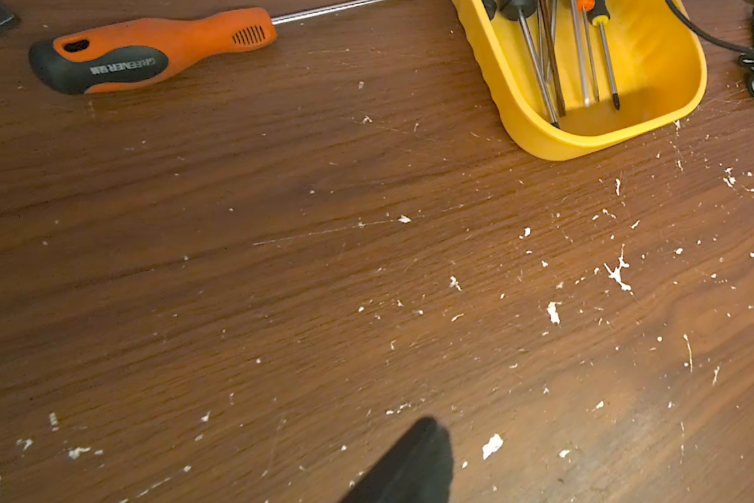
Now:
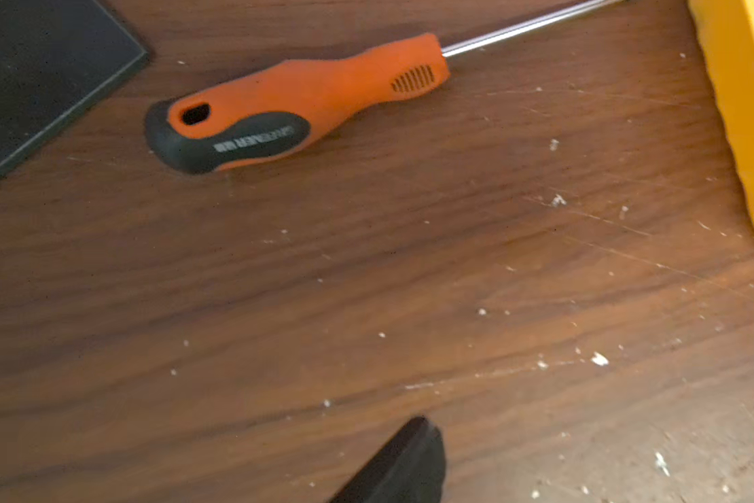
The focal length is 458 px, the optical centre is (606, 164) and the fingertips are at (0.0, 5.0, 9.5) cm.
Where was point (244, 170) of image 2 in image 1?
[107, 98]
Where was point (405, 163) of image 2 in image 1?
[244, 96]
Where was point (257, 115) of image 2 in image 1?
[127, 47]
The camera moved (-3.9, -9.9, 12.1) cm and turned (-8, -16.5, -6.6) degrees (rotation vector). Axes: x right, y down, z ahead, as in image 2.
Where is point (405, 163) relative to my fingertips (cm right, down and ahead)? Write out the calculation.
In image 1: (244, 96)
Lens distortion: small
Corrected for the turn = (244, 96) rotated by (8, 16.5, 6.6) degrees = (426, 15)
Disparity in y = 15 - 163 = -148 px
Pixels from centre = 15 - 164 = -149 px
Depth = (focal length * move down - pixels from centre * move ahead) / disparity = (458 * (-9.9) - (-149) * 12.1) / (-148) = (-4534.2 - (-1802.9)) / (-148) = -2731.3 / (-148) = 18.5 cm
Right of the camera = (x - centre x) * depth / focal length = (405 - 606) * 18.5 / 458 = -8.1 cm
Down from the camera = (y - centre y) * depth / focal length = (163 - 164) * 18.5 / 458 = 0.0 cm
From the fingertips = (right, down, depth) - fingertips = (-8.1, 0.0, 18.5) - (0.0, 5.0, 9.5) = (-8.1, -5.0, 9.0) cm
Would closing now pinch that exact spot? no
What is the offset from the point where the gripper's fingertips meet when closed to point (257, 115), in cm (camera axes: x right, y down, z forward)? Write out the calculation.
In image 1: (127, 47)
Lens distortion: small
Corrected for the turn = (127, 47) rotated by (8, 16.5, 6.6) degrees = (345, -31)
Disparity in y = -31 - 115 = -146 px
Pixels from centre = -31 - 164 = -195 px
Depth = (focal length * move down - pixels from centre * move ahead) / disparity = (458 * (-9.9) - (-195) * 12.1) / (-146) = (-4534.2 - (-2359.5)) / (-146) = -2174.7 / (-146) = 14.9 cm
Right of the camera = (x - centre x) * depth / focal length = (257 - 606) * 14.9 / 458 = -11.4 cm
Down from the camera = (y - centre y) * depth / focal length = (115 - 164) * 14.9 / 458 = -1.6 cm
From the fingertips = (right, down, depth) - fingertips = (-11.4, -1.6, 14.9) - (0.0, 5.0, 9.5) = (-11.4, -6.6, 5.4) cm
Would closing now pinch that exact spot? no
